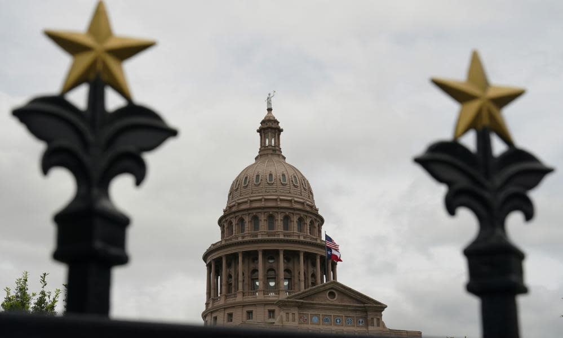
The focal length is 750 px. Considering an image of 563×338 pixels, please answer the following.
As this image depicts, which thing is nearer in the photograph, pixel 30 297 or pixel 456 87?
pixel 456 87

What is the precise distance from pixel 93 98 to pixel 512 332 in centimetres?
324

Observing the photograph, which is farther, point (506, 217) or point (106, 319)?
point (506, 217)

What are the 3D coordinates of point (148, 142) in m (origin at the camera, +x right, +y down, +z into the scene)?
(-0.84, -0.17, 4.74)

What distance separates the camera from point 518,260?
5.45 metres

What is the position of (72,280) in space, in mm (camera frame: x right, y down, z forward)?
(-1247, 667, 4484)

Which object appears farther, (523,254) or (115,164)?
(523,254)

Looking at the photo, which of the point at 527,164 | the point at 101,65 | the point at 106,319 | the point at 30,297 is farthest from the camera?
the point at 30,297

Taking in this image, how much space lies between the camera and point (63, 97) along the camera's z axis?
4.52 meters

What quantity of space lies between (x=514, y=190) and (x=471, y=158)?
39 cm

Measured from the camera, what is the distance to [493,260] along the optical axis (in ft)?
17.6

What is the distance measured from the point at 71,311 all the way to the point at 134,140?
111 centimetres

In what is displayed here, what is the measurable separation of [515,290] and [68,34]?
3.50 metres

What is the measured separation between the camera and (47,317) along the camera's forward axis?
12.3 ft

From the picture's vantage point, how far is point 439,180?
5.35m

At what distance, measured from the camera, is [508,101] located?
5.51 meters

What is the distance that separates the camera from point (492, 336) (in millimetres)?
5277

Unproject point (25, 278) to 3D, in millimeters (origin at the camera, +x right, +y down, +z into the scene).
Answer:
(-14552, 6234, 42750)

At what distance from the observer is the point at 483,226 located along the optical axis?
5469mm

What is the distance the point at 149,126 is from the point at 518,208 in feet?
9.12

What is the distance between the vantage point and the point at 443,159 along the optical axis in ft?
17.4

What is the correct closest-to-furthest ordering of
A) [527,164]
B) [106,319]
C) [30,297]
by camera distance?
[106,319] → [527,164] → [30,297]

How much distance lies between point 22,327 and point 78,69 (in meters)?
1.68
